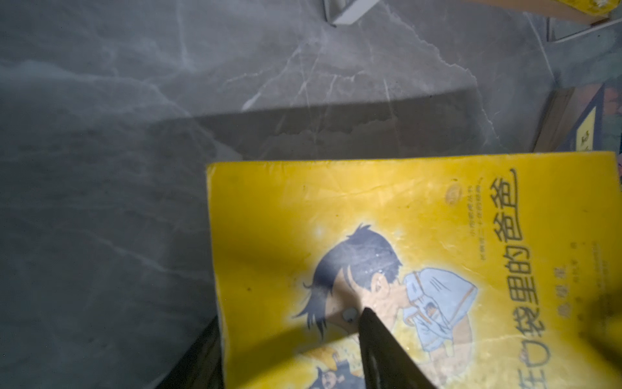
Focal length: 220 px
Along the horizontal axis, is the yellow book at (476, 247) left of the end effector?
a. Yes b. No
b.
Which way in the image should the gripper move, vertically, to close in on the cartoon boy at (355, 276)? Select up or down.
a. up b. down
a.
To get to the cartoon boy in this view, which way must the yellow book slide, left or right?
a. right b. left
b.
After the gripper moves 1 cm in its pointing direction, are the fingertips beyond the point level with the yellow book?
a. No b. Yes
a.
